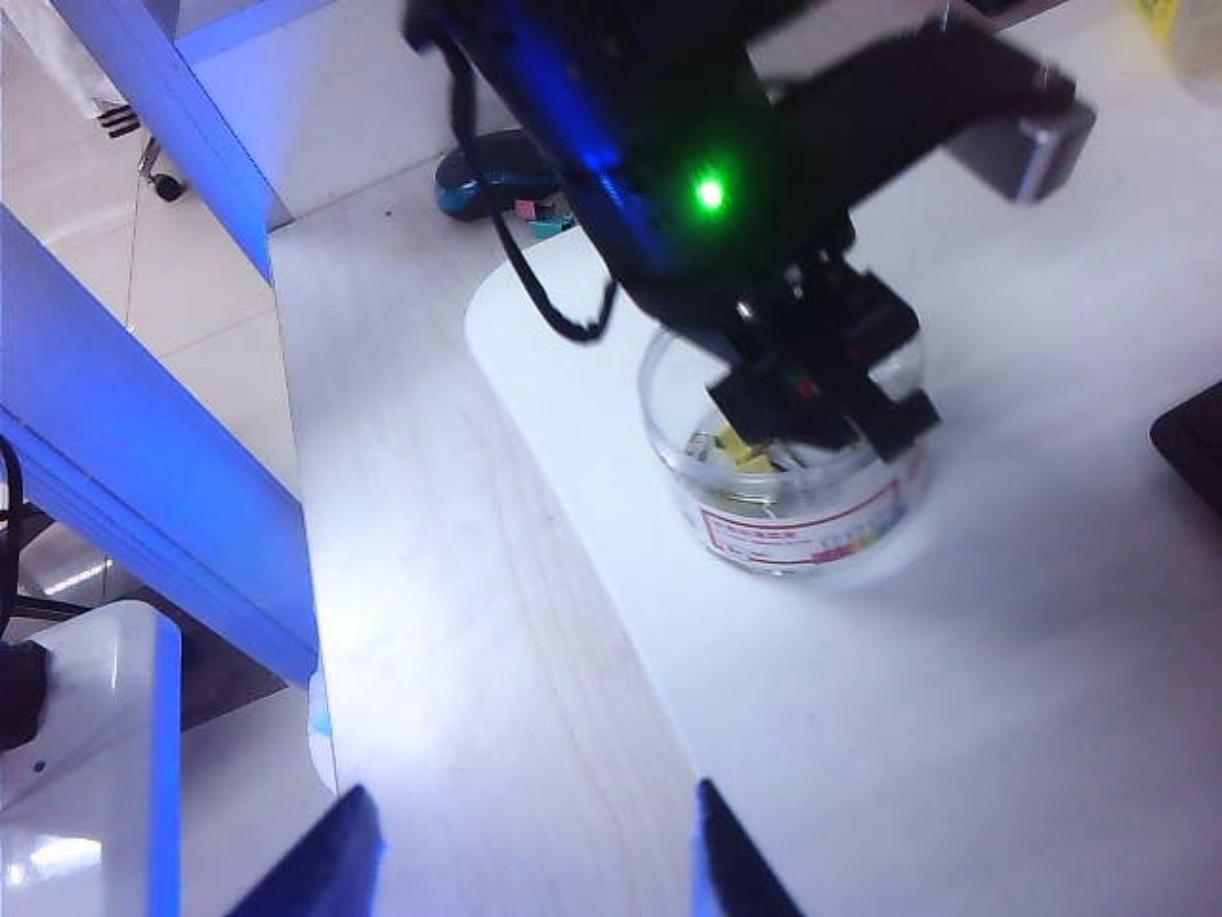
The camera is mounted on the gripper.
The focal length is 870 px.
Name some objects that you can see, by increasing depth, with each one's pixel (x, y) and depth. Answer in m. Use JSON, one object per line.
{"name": "clear plastic jar", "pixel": [774, 509], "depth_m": 0.301}
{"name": "black caster wheel", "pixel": [167, 186], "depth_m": 2.260}

